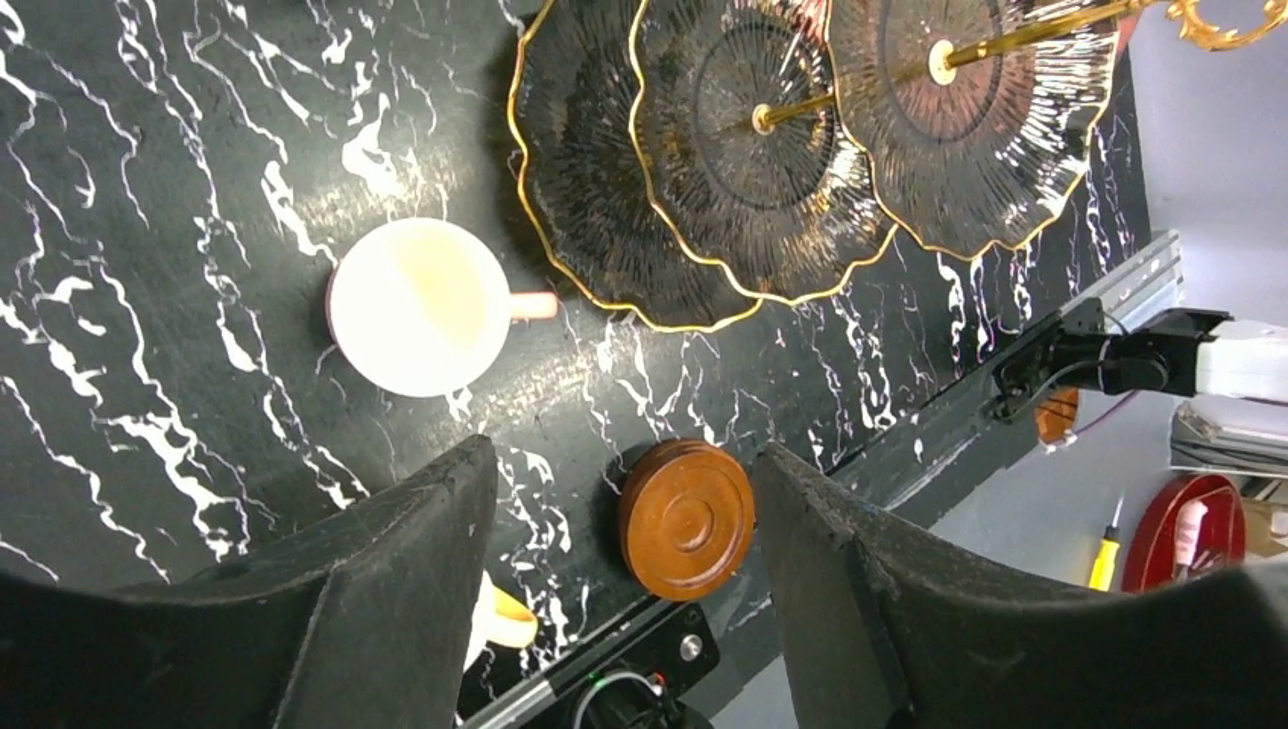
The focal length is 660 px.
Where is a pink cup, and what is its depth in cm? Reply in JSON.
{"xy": [416, 304], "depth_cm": 30.7}
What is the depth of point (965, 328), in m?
0.656
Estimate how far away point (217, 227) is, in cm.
34.9
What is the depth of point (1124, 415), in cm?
82.1
